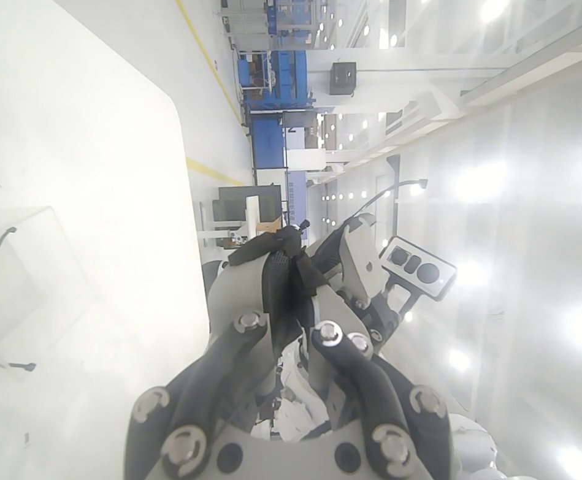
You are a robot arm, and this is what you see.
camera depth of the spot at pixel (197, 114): 121.3 inches.
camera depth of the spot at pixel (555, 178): 141.8 inches.
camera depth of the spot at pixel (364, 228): 6.1 inches.
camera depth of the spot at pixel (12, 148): 9.6 inches.
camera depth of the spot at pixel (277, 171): 262.3 inches.
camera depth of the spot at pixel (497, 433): 152.7 inches.
